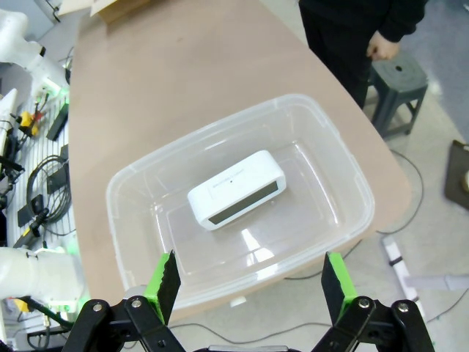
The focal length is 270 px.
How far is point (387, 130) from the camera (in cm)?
126.0
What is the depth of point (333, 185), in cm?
38.3
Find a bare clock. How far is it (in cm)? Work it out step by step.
Position in the image: (236, 189)
Endpoints: (194, 215), (279, 166)
Size in the image = sqrt((279 - 194)**2 + (215 - 166)**2) = 98 px
Actual size ~ 13.2 cm
Distance from the camera = focal length * actual size / size in the image = 270 * 13.2 / 98 = 36.4 cm
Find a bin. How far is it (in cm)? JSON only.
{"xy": [133, 191], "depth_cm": 39.8}
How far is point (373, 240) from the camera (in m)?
1.163
